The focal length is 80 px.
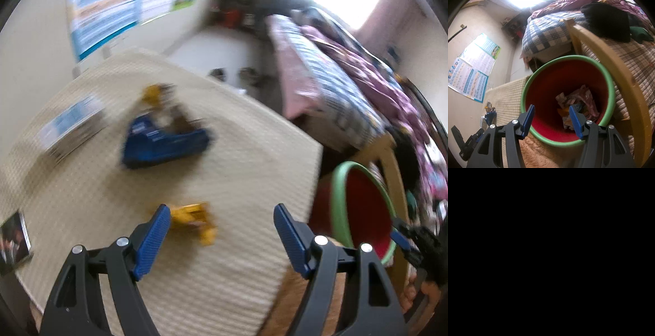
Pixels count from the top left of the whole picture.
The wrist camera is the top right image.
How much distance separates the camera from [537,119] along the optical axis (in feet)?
0.77

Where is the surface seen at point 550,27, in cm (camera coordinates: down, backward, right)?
(-30.8, -32.7, -0.6)

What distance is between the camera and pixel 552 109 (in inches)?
13.76

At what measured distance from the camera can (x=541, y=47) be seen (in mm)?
346

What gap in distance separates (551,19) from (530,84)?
1.694 ft

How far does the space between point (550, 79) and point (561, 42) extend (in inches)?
8.32

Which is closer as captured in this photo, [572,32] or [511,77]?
[572,32]

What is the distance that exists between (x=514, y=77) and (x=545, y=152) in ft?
4.05

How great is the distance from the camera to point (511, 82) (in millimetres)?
360

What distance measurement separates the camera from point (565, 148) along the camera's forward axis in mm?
149

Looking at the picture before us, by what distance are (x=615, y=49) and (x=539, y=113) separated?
1.260 ft

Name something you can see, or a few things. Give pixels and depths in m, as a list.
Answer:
- blue package (490,116): 0.300 m
- yellow wooden board (616,72): 0.109 m

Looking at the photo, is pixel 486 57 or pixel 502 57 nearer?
pixel 486 57

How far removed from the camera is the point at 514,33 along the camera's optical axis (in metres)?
1.77

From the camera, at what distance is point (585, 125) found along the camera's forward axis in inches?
2.82

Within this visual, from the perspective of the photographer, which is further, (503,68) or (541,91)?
(503,68)

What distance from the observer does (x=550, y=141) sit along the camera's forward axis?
5.66 inches

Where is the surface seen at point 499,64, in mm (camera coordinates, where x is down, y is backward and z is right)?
(-378, -1101, -890)
